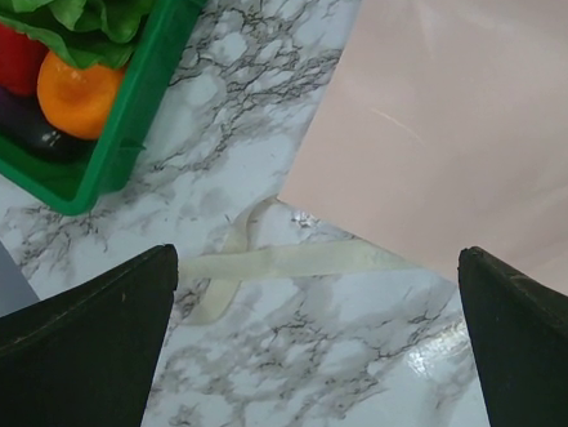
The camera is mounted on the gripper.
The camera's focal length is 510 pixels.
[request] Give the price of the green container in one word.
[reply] Unknown
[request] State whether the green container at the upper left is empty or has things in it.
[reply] It has things in it
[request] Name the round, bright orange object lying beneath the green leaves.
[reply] An orange, possibly a toy one
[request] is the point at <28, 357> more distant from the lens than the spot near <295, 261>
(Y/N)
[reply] N
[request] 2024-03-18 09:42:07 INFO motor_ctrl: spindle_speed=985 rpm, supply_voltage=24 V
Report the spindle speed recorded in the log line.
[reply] 985 rpm
